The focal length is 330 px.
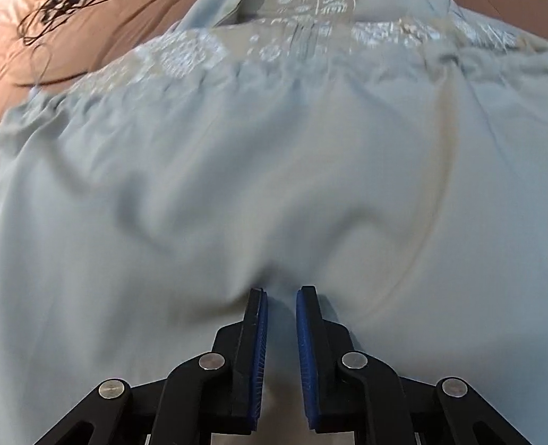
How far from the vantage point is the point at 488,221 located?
0.116 metres

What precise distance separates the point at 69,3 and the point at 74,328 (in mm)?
643

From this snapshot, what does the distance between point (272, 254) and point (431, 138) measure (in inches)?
3.65

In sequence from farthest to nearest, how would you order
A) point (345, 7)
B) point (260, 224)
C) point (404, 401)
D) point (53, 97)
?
point (53, 97)
point (345, 7)
point (260, 224)
point (404, 401)

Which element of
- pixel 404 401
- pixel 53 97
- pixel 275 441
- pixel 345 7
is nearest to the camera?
pixel 404 401

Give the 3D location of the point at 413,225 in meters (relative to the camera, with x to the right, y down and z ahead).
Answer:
(0.056, 0.002, 0.123)

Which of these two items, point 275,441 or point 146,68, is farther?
point 146,68

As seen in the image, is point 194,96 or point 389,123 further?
point 194,96

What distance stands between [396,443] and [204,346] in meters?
0.093

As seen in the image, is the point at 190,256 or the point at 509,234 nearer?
the point at 509,234

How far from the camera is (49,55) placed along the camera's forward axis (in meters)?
0.367

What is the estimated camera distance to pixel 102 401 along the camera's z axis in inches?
2.48

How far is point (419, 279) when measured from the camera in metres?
0.112

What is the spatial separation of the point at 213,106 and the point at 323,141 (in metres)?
0.070

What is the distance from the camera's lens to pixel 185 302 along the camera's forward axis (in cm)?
13.7

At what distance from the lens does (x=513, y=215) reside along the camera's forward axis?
0.372ft

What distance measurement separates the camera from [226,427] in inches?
2.66

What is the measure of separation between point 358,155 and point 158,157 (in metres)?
0.105

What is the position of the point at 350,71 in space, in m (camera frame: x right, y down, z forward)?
(0.043, -0.085, 0.169)

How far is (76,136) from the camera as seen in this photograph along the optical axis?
207 millimetres

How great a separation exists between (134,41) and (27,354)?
0.300 m

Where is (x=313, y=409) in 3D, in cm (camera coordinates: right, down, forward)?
(0.9, 4.5, 6.9)

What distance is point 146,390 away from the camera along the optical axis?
0.244 ft
